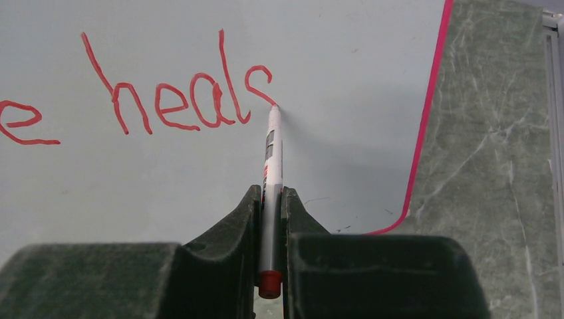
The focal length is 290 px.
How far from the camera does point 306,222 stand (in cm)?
9.8

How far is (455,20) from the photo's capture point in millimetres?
449

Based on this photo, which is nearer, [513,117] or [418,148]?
[418,148]

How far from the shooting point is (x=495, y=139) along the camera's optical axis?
394mm

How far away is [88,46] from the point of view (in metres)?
0.159

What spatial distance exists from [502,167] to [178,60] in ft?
1.372

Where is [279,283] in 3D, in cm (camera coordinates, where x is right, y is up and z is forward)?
(-0.3, -4.3, 9.8)

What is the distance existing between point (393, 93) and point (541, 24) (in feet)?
1.456

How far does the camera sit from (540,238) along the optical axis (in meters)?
0.359

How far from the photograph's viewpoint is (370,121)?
225 millimetres

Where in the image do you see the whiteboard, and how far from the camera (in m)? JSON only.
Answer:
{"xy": [346, 60], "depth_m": 0.191}

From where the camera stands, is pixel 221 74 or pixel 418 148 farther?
pixel 418 148

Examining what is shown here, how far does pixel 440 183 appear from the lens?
0.370 meters

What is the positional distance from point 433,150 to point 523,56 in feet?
0.758

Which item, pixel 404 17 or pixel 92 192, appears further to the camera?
pixel 92 192

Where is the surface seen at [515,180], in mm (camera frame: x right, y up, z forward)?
(304, -30, 379)

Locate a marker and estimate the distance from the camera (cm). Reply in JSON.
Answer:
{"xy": [271, 166], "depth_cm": 15.6}

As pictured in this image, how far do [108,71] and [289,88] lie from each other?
110mm

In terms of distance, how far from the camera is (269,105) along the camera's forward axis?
0.656ft
